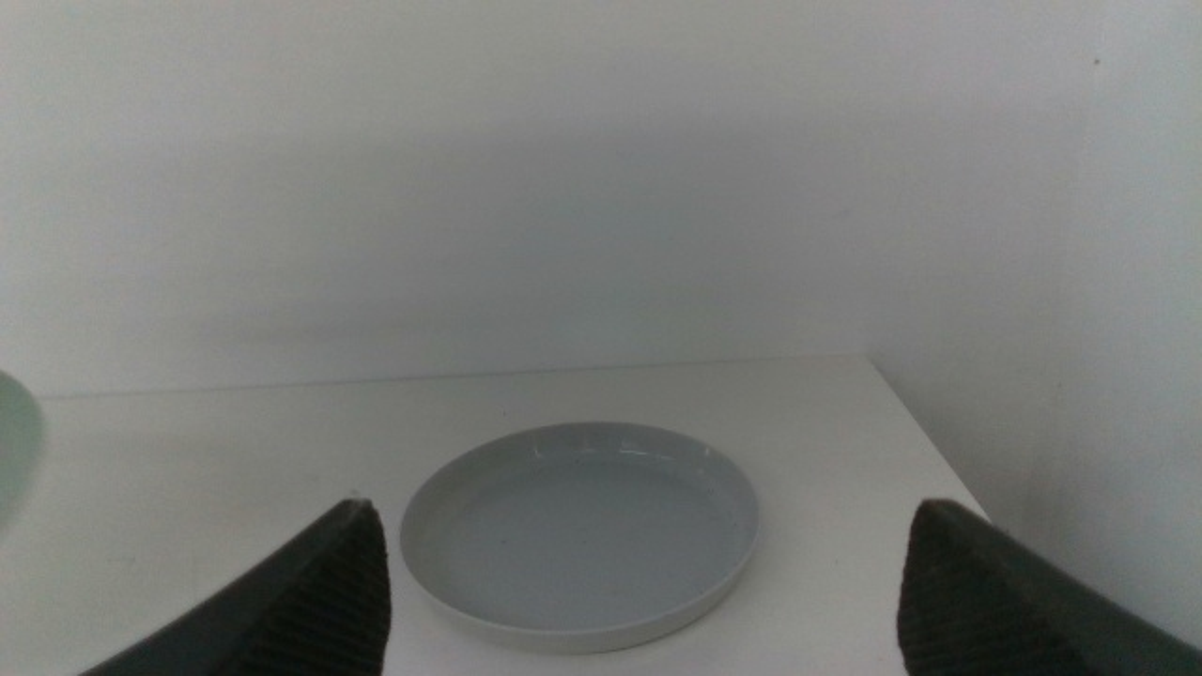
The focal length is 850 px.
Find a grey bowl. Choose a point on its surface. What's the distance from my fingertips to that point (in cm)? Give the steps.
Where the fingertips would meet: pixel (648, 562), depth ≈ 11.9 cm
Grey bowl: pixel (585, 532), depth ≈ 45.6 cm
Ahead = object depth − fingertip depth = 45.6 − 11.9 = 33.7 cm
Right of the fingertips ≈ -1.5 cm
Down from the fingertips ≈ 7.4 cm
Distance = √(ahead² + right² + down²) = √(33.7² + (-1.5)² + 7.4²) = 34.5 cm
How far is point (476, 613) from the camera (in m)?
0.40
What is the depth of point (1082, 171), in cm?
61.3
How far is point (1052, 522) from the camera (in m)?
0.67
